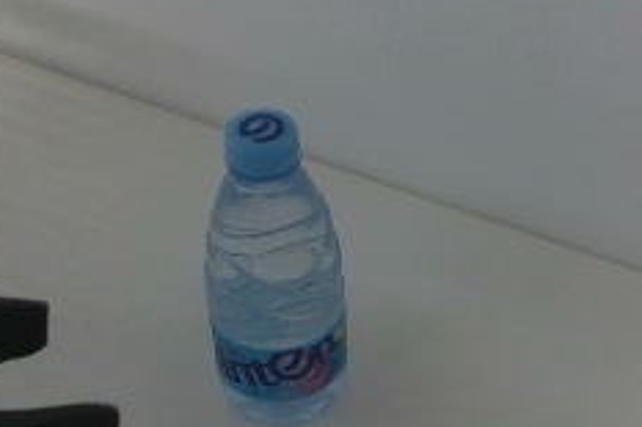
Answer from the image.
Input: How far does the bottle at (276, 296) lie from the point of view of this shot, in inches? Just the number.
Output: 22.0
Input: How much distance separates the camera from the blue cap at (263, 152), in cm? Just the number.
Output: 52.1
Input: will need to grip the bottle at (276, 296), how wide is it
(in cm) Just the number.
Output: 6.1
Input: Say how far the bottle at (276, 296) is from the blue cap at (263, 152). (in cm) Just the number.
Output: 7.2
